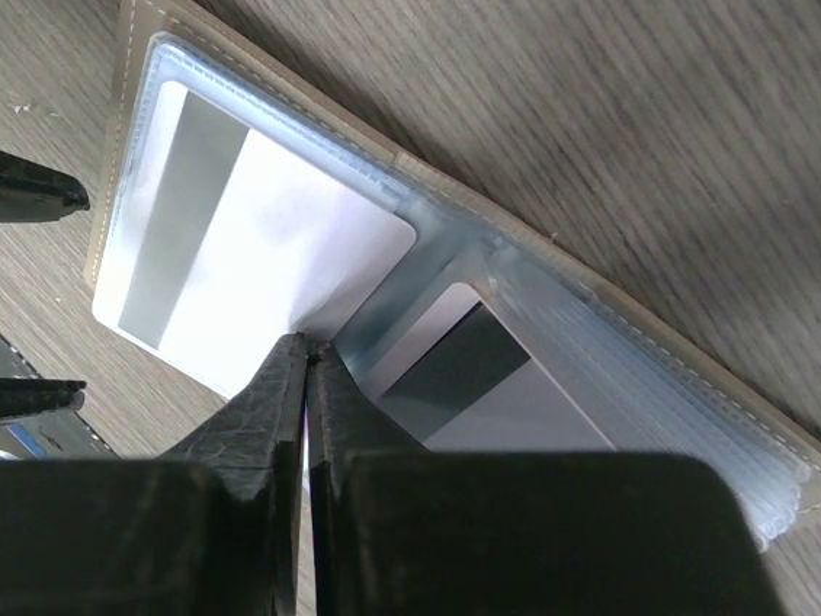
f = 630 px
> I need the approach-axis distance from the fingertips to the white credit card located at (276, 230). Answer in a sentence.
Along the tool axis, the white credit card located at (276, 230) sits beyond the tool tip by 0.006 m.
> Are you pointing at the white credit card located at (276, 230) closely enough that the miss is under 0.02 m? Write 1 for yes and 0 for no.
0
